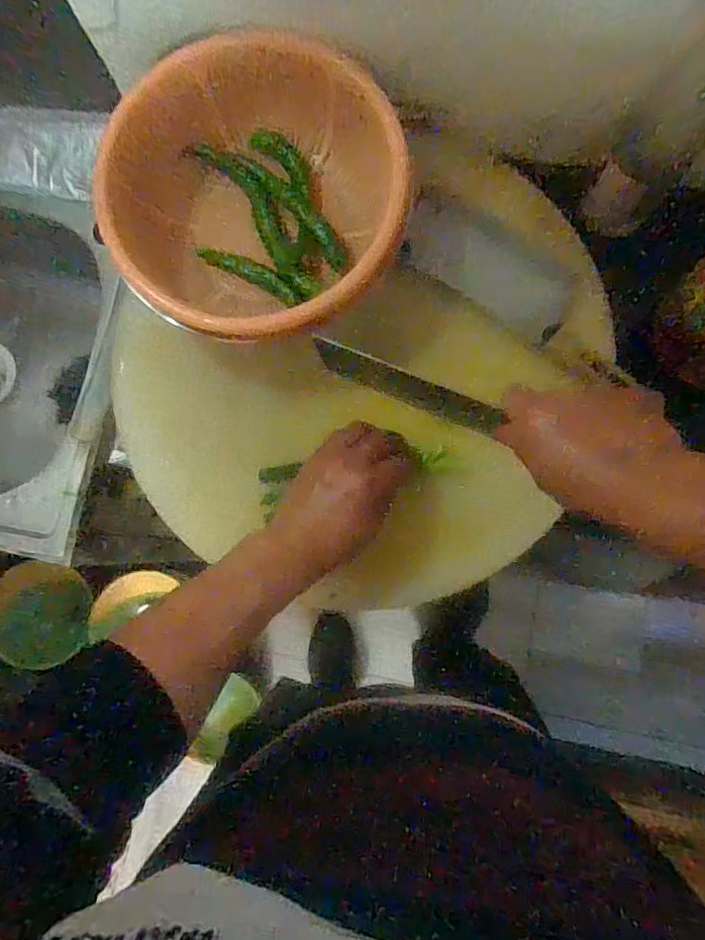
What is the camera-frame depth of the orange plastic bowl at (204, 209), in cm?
51.1
